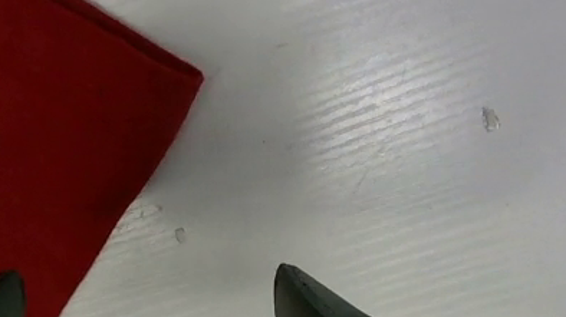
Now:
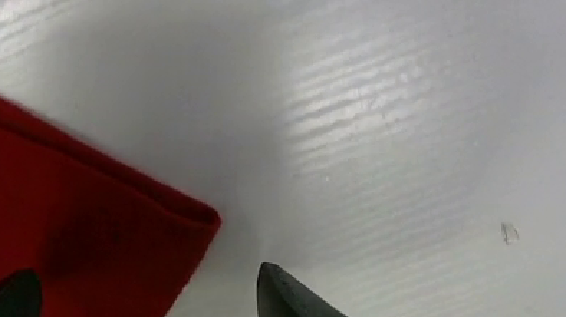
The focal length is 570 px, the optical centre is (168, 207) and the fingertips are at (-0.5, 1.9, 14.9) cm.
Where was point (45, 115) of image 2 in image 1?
out of view
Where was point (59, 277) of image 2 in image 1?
[48, 137]
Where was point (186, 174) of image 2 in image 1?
[173, 30]
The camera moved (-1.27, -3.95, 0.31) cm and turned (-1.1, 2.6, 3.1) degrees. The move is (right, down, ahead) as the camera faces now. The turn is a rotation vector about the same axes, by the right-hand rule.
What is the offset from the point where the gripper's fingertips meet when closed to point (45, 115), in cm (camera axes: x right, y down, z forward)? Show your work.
In image 1: out of view, so can't triangulate
Depth by eye ≈ 13.7 cm
Right of the camera = (x − centre x) × depth ÷ focal length = (45 − 168) × 13.7 ÷ 570 = -3.0 cm
Down from the camera = (y − centre y) × depth ÷ focal length = (115 − 207) × 13.7 ÷ 570 = -2.2 cm
From the fingertips = (right, down, depth) − fingertips = (-3.0, -2.2, 13.7) − (-0.5, 1.9, 14.9) = (-2.5, -4.1, -1.2) cm
Is that point where the fingertips would close? no
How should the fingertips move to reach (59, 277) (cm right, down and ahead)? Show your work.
In image 1: (48, 137)
Lens distortion: small
Without the rotation = (48, 137) rotated by (1.1, -2.6, -3.1) degrees = (16, 132)
Disparity in y = 132 − 277 = -145 px
Pixels from centre = 132 − 207 = -75 px
Depth = (focal length × move down − pixels from centre × move ahead) ÷ disparity = (570 × (-3.95) − (-75) × 0.31) ÷ (-145) = (-2251.5 − (-23.25)) ÷ (-145) = -2228.25 ÷ (-145) = 15.4 cm
Right of the camera = (x − centre x) × depth ÷ focal length = (59 − 168) × 15.4 ÷ 570 = -2.9 cm
Down from the camera = (y − centre y) × depth ÷ focal length = (277 − 207) × 15.4 ÷ 570 = 1.9 cm
From the fingertips = (right, down, depth) − fingertips = (-2.9, 1.9, 15.4) − (-0.5, 1.9, 14.9) = (-2.4, 0.0, 0.5) cm
Is that point where the fingertips would close? maybe
